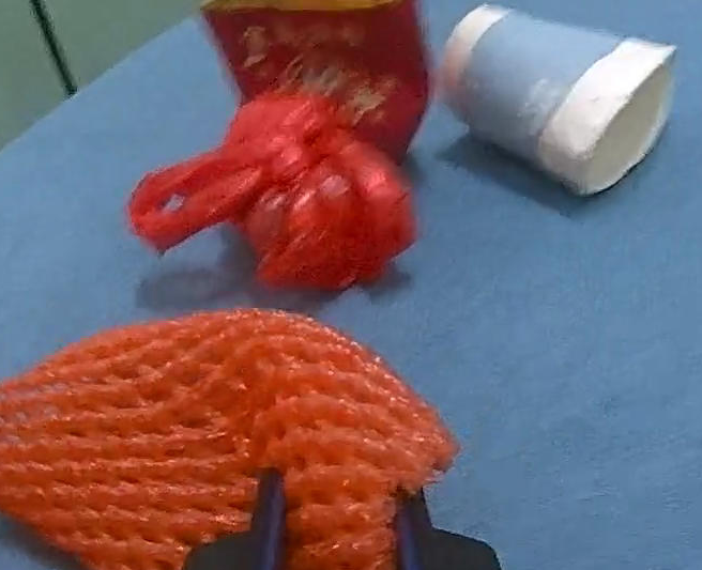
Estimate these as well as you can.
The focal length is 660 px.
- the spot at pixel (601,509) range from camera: 13 cm
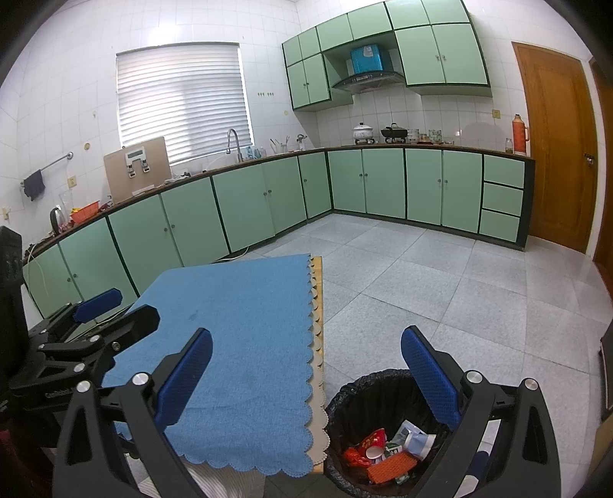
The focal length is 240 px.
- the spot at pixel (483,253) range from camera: 146 cm
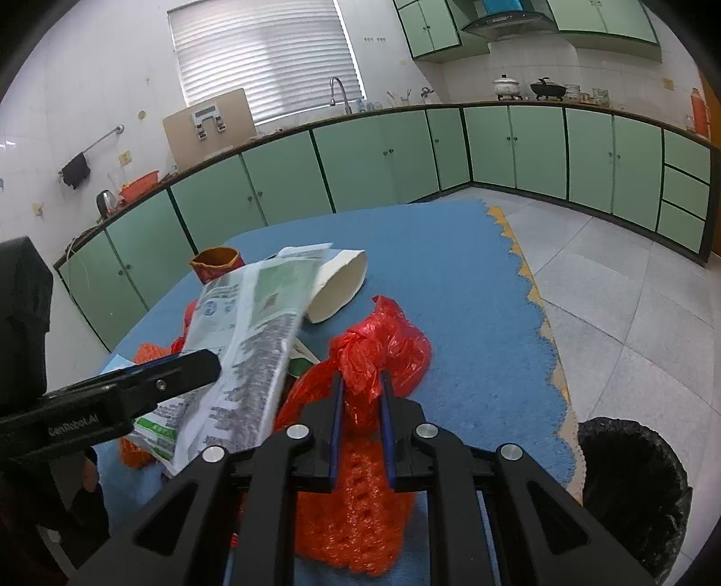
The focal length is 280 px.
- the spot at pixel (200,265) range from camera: 24 cm
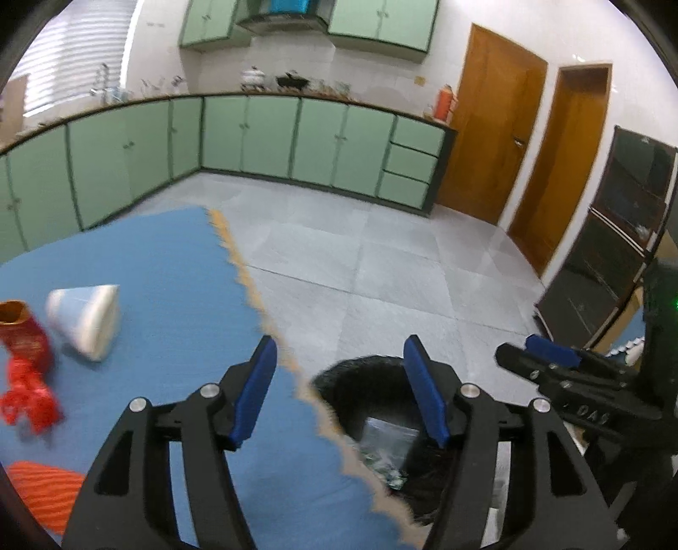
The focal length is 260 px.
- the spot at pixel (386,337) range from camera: 95 cm
